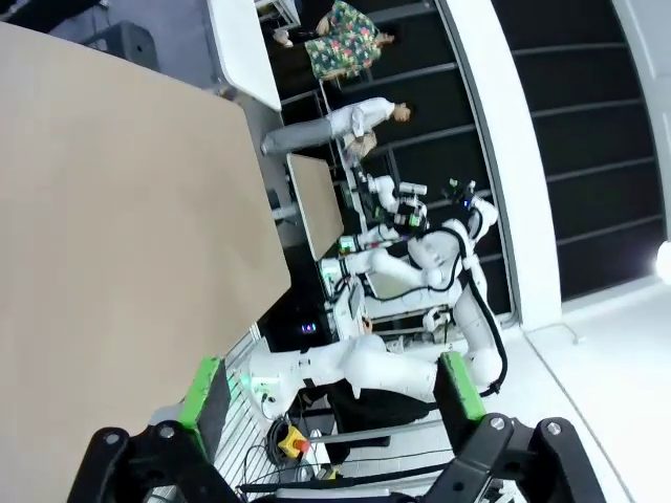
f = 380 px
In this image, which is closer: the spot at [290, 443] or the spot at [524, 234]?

spot at [290, 443]

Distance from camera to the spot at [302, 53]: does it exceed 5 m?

nope

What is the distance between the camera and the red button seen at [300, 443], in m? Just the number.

1.08

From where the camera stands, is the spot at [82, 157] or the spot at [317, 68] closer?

spot at [82, 157]

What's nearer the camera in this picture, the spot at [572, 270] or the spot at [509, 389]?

spot at [509, 389]

